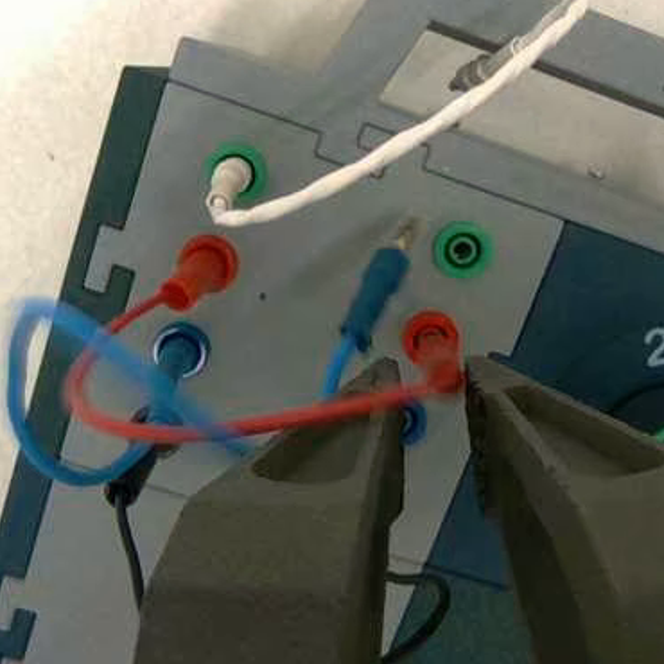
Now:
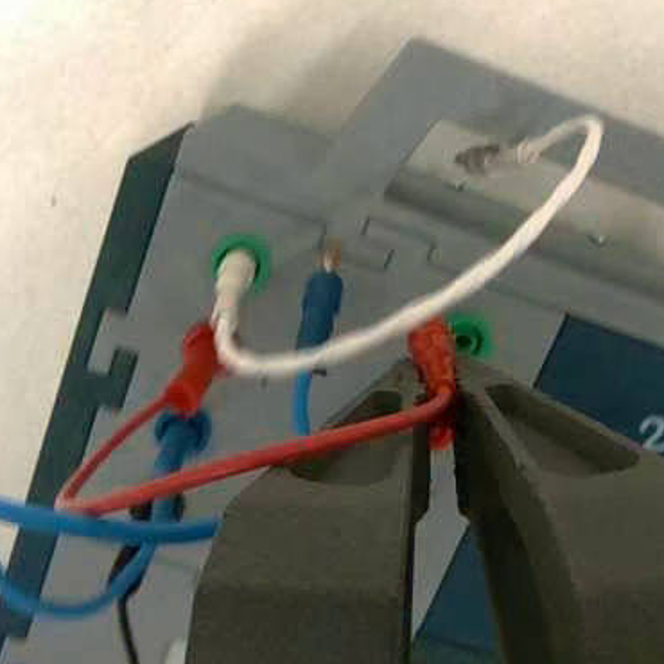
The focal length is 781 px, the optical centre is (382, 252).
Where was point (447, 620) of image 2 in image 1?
[454, 550]
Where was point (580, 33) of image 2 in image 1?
out of view
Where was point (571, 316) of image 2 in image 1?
[570, 222]
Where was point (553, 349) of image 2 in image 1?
[553, 260]
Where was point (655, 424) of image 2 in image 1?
[660, 336]
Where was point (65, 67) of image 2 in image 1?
[62, 18]
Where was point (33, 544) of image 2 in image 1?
[32, 474]
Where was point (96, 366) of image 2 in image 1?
[93, 282]
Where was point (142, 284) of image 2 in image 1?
[138, 197]
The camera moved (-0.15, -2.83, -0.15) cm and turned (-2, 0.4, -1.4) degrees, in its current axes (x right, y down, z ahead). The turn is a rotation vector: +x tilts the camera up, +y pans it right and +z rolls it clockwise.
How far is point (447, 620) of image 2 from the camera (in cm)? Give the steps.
Same point in image 1: (454, 550)
Lens distortion: small
Without the rotation = (454, 550) rotated by (2, -0.4, 1.4) degrees = (441, 521)
Disparity in y = 521 - 620 = -99 px
Pixels from centre = 521 - 252 = 269 px
Depth = (focal length * move down - pixels from centre * move ahead) / disparity = (781 * (-2.83) - 269 * (-0.15)) / (-99) = (-2210.23 - (-40.35)) / (-99) = -2169.88 / (-99) = 21.9 cm
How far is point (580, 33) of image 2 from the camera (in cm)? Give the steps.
Same point in image 1: out of view, so can't triangulate
Depth by eye ≈ 25.8 cm
